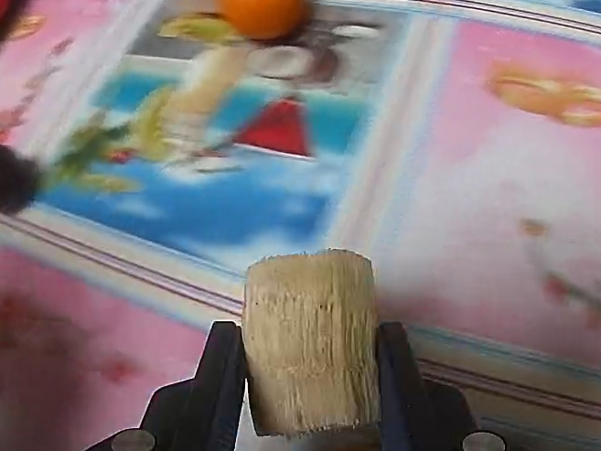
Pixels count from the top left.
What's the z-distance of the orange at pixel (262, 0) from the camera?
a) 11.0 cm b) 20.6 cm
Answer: b) 20.6 cm
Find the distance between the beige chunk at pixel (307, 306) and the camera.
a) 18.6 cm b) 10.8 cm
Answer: b) 10.8 cm
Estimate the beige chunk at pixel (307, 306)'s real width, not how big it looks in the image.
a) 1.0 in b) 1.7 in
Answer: a) 1.0 in
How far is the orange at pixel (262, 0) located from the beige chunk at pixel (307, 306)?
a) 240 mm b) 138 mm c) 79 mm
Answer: b) 138 mm
